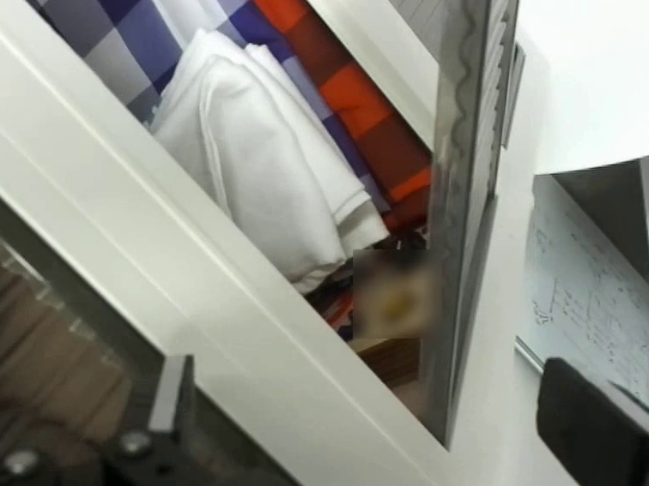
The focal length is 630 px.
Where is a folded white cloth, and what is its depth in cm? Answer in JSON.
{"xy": [262, 154], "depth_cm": 37.5}
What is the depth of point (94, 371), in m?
0.166
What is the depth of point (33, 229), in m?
0.166
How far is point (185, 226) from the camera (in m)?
0.199
